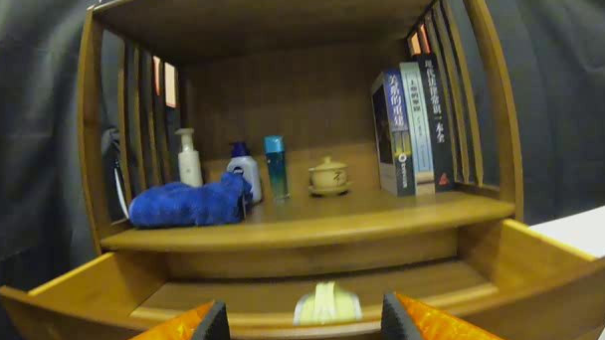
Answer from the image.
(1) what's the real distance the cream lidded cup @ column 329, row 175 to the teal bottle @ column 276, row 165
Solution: around 10.8 centimetres
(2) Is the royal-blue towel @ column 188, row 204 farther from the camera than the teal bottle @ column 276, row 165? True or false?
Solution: false
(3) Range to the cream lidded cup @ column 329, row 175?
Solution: around 62.4 centimetres
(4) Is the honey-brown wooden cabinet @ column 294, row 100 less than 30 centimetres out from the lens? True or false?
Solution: false
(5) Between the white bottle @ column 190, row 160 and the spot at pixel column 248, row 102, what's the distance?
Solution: around 19.9 centimetres
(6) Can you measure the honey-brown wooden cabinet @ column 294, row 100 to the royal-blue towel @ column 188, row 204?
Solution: around 38.8 centimetres
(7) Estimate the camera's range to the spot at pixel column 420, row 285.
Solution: around 39.4 centimetres
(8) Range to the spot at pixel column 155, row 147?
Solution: around 56.2 centimetres
